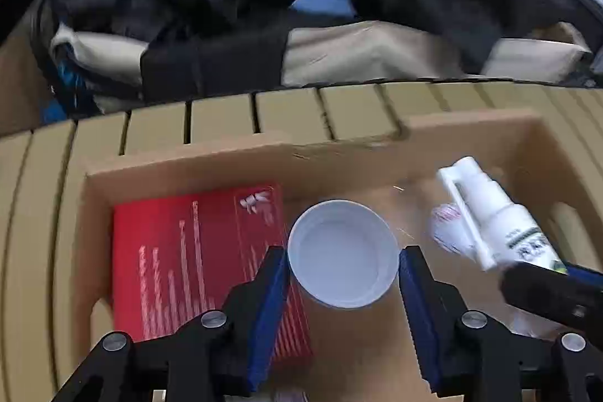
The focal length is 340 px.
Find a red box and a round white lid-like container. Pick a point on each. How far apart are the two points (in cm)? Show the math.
Red box: pixel (183, 251), depth ≈ 16.6 cm
Round white lid-like container: pixel (343, 251), depth ≈ 11.6 cm
Difference in the image plane ≈ 8.7 cm
Depth difference = 16.6 - 11.6 = 5.0 cm
Distance = √(difference in the image plane² + depth difference²) = √(8.7² + 5.0²) = 10.0 cm
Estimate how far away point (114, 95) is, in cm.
33.5
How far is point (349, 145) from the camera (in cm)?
20.2
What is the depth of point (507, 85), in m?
0.358
